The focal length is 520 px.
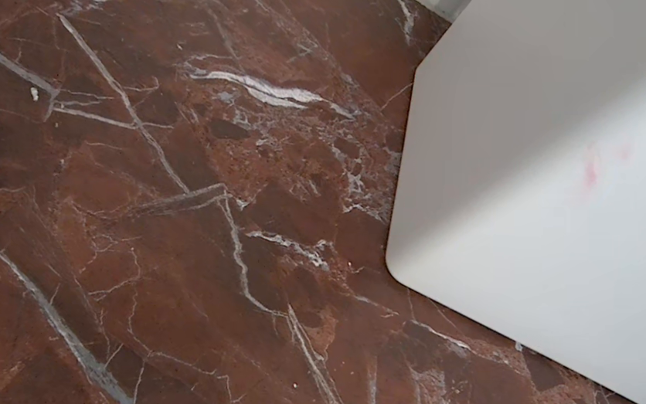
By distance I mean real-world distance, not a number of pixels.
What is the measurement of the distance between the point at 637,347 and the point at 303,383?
0.19m

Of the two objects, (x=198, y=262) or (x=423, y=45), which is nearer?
(x=198, y=262)

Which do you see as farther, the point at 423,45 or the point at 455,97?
the point at 423,45

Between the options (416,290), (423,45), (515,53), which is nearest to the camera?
(515,53)

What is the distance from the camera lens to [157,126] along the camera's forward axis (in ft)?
1.03

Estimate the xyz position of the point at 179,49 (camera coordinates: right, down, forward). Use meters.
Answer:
(-0.101, -0.099, 0.352)

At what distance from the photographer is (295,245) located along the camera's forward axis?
0.33 m

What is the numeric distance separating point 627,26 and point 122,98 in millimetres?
253

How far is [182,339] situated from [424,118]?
0.729 feet

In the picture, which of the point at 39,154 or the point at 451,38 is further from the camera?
the point at 451,38

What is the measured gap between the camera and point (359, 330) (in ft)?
1.05

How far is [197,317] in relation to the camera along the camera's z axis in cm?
27.3

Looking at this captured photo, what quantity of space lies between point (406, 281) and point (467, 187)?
2.94 inches

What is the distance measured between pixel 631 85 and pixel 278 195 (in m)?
0.18

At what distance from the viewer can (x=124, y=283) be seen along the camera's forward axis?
10.27 inches

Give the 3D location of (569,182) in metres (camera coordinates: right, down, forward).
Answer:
(0.100, -0.007, 0.247)

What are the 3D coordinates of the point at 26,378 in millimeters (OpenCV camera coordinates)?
(-138, 78, 217)

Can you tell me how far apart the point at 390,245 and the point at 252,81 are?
0.466 ft

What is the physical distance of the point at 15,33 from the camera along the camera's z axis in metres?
0.29

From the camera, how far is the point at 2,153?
258 mm

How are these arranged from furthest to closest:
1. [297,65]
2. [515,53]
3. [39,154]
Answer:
[297,65]
[515,53]
[39,154]

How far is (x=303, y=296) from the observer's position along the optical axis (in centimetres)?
31.1

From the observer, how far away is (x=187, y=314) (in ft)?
0.89
